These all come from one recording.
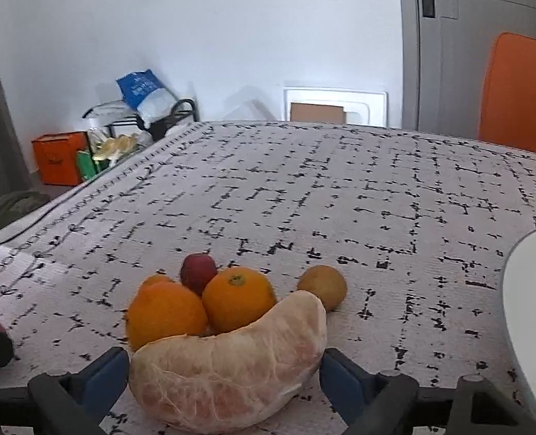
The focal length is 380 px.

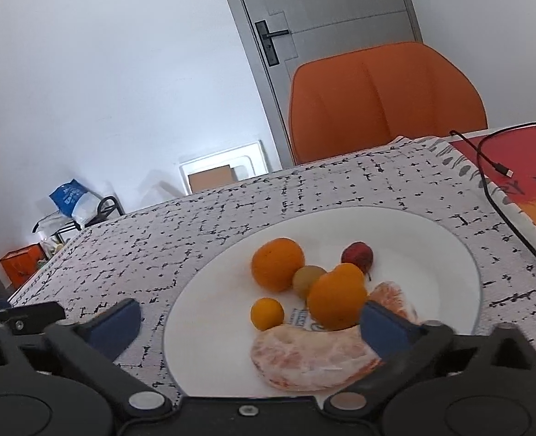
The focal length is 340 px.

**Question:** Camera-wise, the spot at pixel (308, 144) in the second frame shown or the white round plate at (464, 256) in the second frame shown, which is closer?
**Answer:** the white round plate at (464, 256) in the second frame shown

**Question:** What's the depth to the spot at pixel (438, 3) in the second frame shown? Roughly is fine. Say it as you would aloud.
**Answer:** one hundred twelve centimetres

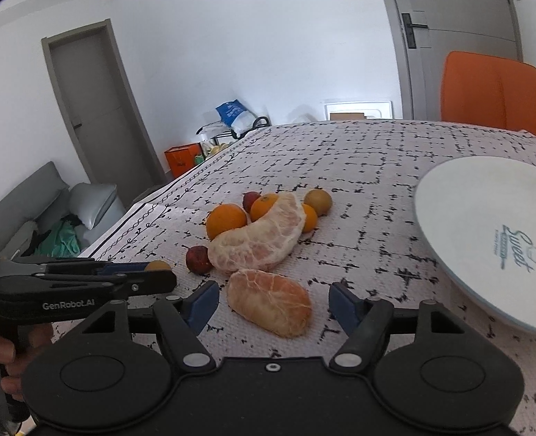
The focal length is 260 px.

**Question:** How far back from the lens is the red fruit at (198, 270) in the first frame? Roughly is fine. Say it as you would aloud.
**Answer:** twenty-one centimetres

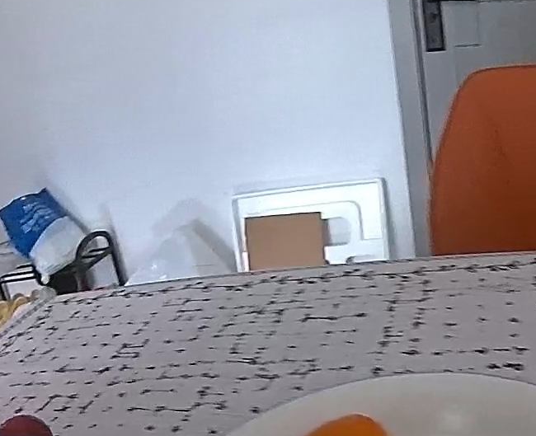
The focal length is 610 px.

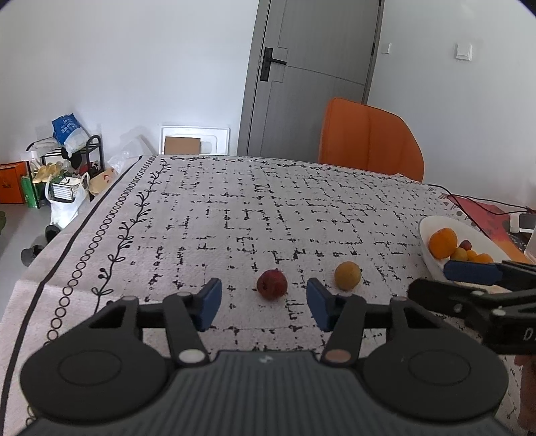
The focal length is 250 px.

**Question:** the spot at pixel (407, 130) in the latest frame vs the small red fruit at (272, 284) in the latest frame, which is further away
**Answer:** the spot at pixel (407, 130) in the latest frame

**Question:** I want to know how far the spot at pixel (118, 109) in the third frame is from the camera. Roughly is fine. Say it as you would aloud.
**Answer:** two hundred seventeen centimetres

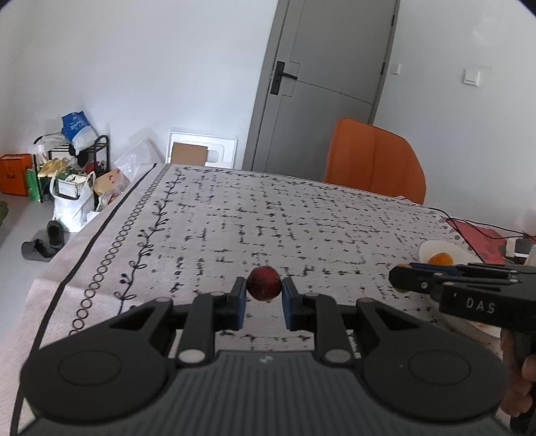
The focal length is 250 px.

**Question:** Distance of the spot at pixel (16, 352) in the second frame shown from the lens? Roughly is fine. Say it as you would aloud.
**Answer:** six centimetres

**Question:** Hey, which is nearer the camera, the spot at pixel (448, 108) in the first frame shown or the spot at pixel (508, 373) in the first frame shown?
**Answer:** the spot at pixel (508, 373) in the first frame shown

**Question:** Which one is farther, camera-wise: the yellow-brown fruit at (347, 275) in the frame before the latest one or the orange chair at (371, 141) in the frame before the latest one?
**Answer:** the orange chair

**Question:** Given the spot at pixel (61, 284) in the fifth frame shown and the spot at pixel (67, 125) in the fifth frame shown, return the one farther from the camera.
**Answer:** the spot at pixel (67, 125) in the fifth frame shown

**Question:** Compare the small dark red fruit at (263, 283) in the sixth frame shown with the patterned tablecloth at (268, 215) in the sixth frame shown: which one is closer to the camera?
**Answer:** the small dark red fruit

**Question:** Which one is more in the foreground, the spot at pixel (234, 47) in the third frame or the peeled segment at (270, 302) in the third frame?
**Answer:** the peeled segment at (270, 302) in the third frame

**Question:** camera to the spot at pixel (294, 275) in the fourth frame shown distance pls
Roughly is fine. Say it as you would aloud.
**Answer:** fifty-six centimetres

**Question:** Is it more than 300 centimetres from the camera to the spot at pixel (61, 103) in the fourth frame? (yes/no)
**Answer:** no

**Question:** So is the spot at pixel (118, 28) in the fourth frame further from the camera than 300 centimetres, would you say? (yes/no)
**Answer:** no

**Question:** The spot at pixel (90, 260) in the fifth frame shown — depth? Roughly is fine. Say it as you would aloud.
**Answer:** nineteen centimetres

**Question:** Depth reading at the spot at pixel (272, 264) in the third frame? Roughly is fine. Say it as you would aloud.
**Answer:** nineteen centimetres

